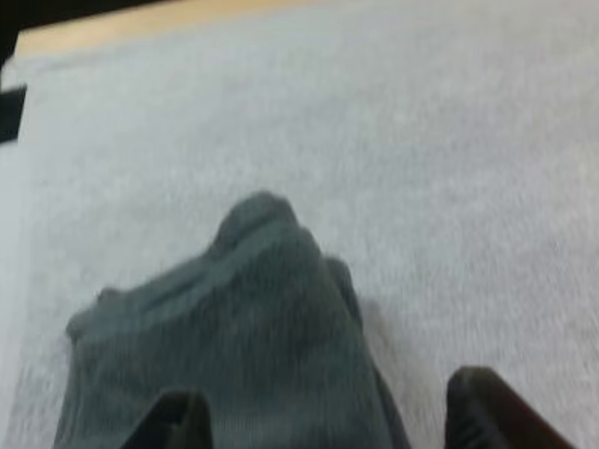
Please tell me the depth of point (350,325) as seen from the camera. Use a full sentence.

The camera sees point (350,325) at a depth of 42.9 centimetres.

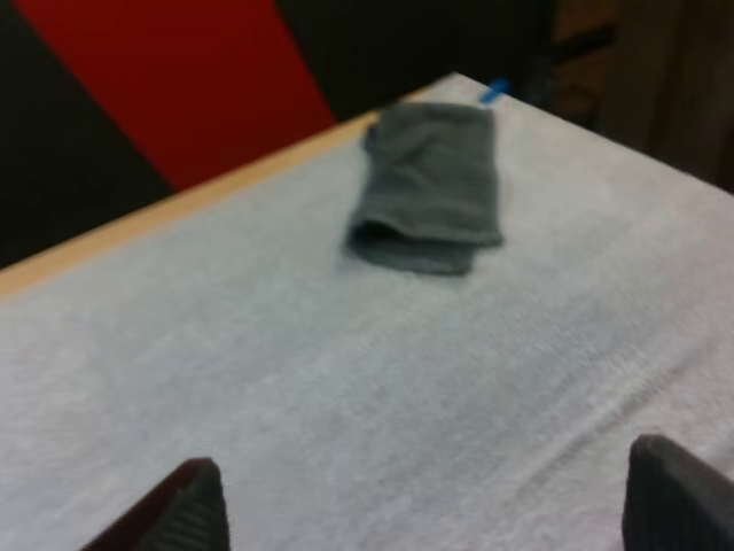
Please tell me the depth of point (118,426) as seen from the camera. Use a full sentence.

The camera sees point (118,426) at a depth of 48.9 centimetres.

